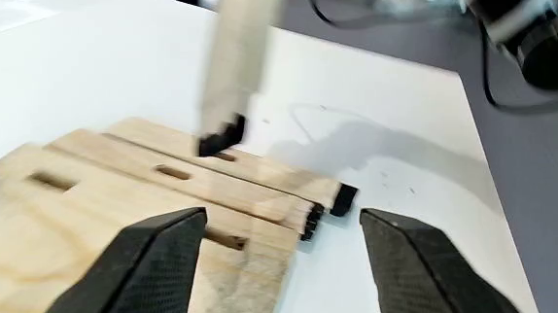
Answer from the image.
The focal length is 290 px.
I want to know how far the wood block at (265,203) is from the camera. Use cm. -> about 24 cm
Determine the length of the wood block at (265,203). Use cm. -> about 23 cm
